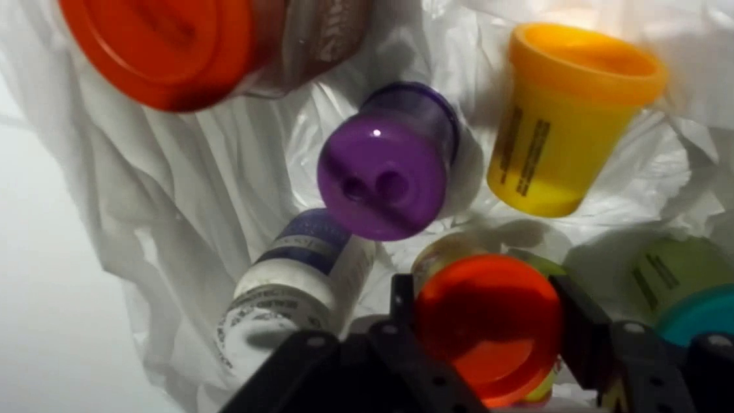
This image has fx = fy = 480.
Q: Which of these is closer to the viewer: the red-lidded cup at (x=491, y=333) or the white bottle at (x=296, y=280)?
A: Checking the red-lidded cup at (x=491, y=333) against the white bottle at (x=296, y=280), the one with less depth is the red-lidded cup.
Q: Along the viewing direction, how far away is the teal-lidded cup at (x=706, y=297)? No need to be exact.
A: The teal-lidded cup at (x=706, y=297) appears at a camera distance of 16 cm.
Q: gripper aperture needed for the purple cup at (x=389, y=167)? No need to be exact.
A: Measured across, the purple cup at (x=389, y=167) comes to 4 cm.
